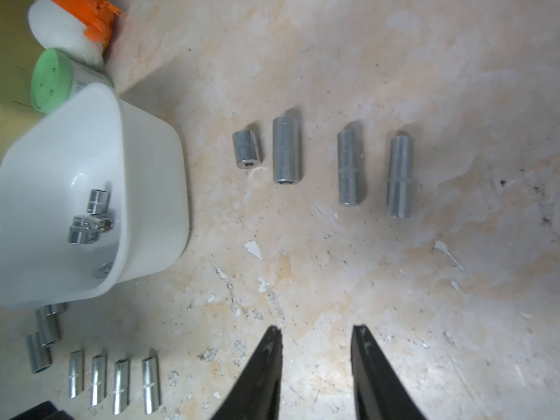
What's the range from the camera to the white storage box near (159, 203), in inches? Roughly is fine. ~8 inches
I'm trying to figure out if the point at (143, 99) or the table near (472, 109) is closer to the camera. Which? the table near (472, 109)
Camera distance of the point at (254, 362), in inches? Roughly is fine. ~3 inches
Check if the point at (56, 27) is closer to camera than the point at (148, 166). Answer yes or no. no
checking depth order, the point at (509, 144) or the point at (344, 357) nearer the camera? the point at (509, 144)
